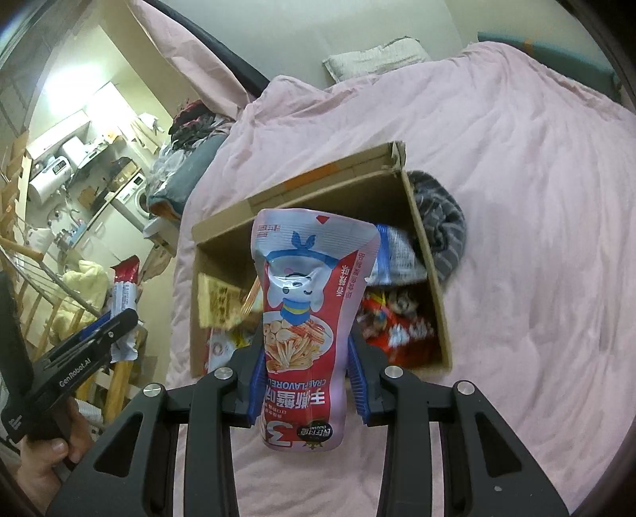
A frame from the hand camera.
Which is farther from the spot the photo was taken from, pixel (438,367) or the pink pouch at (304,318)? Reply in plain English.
Of pixel (438,367) and the pink pouch at (304,318), the more distant from the viewpoint is pixel (438,367).

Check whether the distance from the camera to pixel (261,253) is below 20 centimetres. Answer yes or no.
Yes

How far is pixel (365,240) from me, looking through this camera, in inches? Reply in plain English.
The distance from the camera to pixel (365,240) is 3.8 inches.

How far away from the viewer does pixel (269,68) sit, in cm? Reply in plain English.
Relative to the camera, pixel (269,68) sits at a depth of 115.6 centimetres.

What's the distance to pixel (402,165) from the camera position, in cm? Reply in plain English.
In this image, the depth of pixel (402,165) is roughly 20.3 centimetres.

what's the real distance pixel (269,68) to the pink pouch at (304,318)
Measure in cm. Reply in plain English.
The pink pouch at (304,318) lies at a distance from pixel (269,68) of about 165.3 centimetres.

